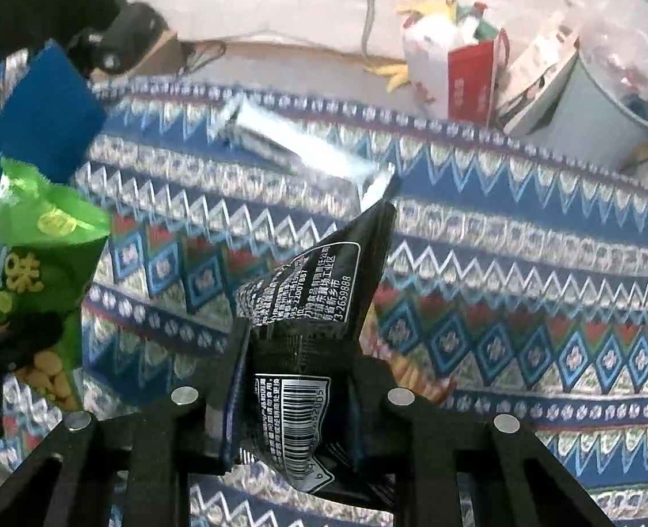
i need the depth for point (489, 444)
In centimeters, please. 6.6 cm.
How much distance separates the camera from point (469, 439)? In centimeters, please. 6.9 cm.
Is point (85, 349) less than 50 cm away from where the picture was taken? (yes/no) Yes.
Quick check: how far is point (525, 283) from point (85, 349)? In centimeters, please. 34.2 cm.
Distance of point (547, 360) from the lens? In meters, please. 0.220 m.
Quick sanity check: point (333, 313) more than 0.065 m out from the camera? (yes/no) Yes.
